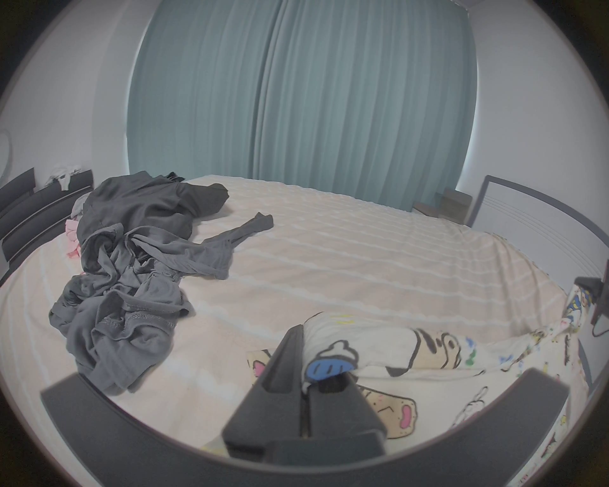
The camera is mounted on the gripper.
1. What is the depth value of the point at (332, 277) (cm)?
Around 28.1 centimetres.
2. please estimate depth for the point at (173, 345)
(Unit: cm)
Around 12.9 centimetres.
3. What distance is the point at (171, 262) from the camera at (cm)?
Around 20.8 centimetres.
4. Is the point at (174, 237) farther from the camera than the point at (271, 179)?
Nope.
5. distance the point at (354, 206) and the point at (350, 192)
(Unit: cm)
Around 55.5 centimetres.
